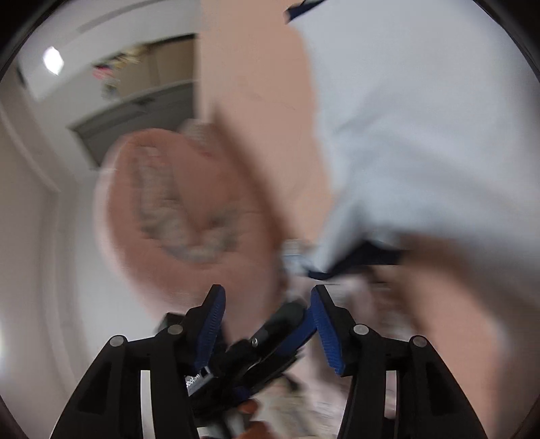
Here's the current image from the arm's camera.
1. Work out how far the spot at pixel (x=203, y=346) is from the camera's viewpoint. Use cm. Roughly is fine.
8
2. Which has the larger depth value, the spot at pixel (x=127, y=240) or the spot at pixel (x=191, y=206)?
spot at pixel (x=191, y=206)
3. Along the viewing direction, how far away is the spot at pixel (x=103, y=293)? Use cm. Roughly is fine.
153
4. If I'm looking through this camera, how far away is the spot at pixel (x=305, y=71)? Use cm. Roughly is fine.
16
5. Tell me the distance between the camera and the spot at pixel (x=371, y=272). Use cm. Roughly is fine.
17
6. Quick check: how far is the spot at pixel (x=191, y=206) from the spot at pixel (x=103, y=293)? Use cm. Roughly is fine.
193
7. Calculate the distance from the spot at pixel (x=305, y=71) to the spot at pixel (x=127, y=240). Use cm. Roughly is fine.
36
